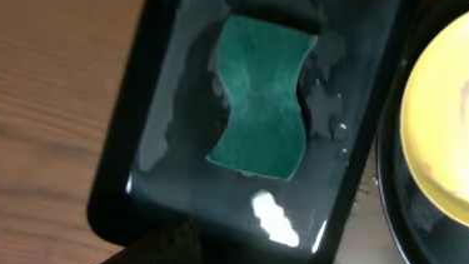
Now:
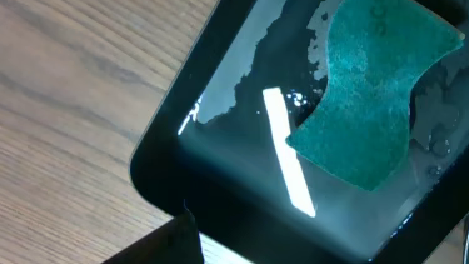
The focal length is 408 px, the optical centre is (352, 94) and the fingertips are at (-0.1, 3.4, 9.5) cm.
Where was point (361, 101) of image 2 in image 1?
[253, 106]
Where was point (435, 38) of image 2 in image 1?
[293, 43]
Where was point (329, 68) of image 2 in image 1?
[228, 93]
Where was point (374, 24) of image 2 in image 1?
[245, 46]
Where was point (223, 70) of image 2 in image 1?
[151, 124]
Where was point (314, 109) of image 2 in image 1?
[225, 128]
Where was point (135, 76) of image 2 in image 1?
[84, 150]
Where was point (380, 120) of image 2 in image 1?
[274, 118]
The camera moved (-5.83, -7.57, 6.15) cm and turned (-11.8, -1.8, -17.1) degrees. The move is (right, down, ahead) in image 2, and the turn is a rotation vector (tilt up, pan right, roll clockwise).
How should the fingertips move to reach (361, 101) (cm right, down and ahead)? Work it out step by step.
Same point in image 1: (253, 106)
Lens distortion: small
Without the rotation = (253, 106) rotated by (11.8, 1.8, 17.1) degrees = (278, -6)
Disparity in y = -6 - 101 = -107 px
Pixels from centre = -6 - 94 = -100 px
Depth = (focal length × move down - pixels from centre × move ahead) / disparity = (408 × (-7.57) - (-100) × 6.15) / (-107) = (-3088.56 - (-615)) / (-107) = -2473.56 / (-107) = 23.1 cm
Right of the camera = (x - centre x) × depth / focal length = (361 - 352) × 23.1 / 408 = 0.5 cm
Down from the camera = (y - centre y) × depth / focal length = (101 - 94) × 23.1 / 408 = 0.4 cm
From the fingertips = (right, down, depth) - fingertips = (0.5, 0.4, 23.1) - (-0.1, 3.4, 9.5) = (0.6, -3.0, 13.6) cm
Between the fingers? no
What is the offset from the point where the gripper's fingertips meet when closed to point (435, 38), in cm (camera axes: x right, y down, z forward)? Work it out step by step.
Same point in image 1: (293, 43)
Lens distortion: small
Without the rotation = (293, 43) rotated by (11.8, 1.8, 17.1) degrees = (334, -59)
Disparity in x = 334 - 435 = -101 px
Pixels from centre = 334 - 352 = -18 px
Depth = (focal length × move right - pixels from centre × move ahead) / disparity = (408 × (-5.83) - (-18) × 6.15) / (-101) = (-2378.64 - (-110.7)) / (-101) = -2267.94 / (-101) = 22.5 cm
Right of the camera = (x - centre x) × depth / focal length = (435 - 352) × 22.5 / 408 = 4.6 cm
Down from the camera = (y - centre y) × depth / focal length = (38 - 94) × 22.5 / 408 = -3.1 cm
From the fingertips = (right, down, depth) - fingertips = (4.6, -3.1, 22.5) - (-0.1, 3.4, 9.5) = (4.7, -6.5, 13.0) cm
Between the fingers? no
